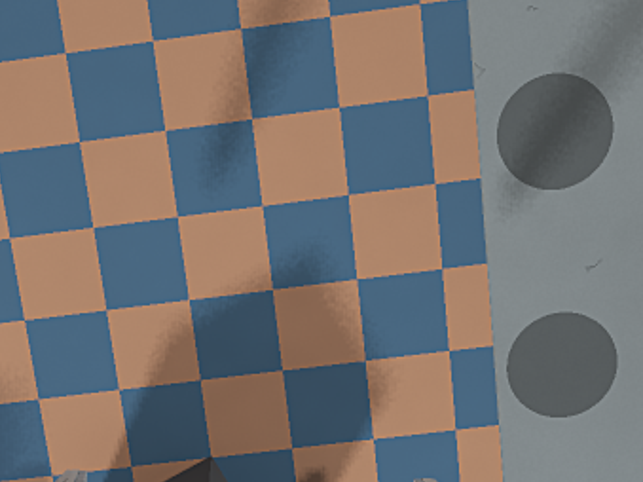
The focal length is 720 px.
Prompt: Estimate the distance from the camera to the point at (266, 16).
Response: ~17.2 cm.

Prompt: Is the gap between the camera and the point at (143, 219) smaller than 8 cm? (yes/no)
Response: No.

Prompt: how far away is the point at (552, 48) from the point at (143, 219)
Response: ~10.6 cm.

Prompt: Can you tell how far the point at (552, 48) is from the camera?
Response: ~18.2 cm.

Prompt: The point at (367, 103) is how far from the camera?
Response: ~17.8 cm.

